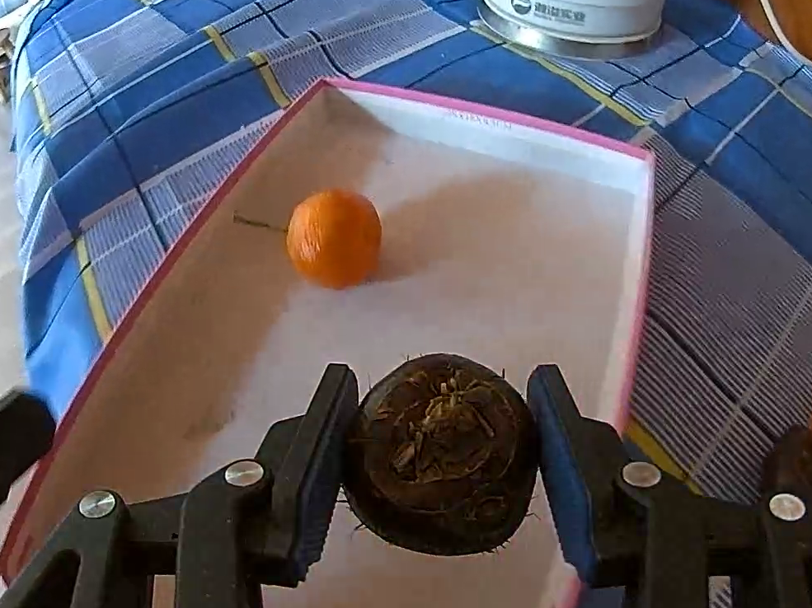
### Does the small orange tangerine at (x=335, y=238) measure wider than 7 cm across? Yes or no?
No.

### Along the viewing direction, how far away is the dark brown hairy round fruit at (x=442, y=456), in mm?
Approximately 98 mm.

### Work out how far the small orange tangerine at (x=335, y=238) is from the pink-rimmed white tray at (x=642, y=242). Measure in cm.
approx 12.5 cm

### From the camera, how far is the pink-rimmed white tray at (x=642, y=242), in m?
Approximately 0.199 m.

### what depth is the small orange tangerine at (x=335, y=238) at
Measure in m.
Approximately 0.195 m.

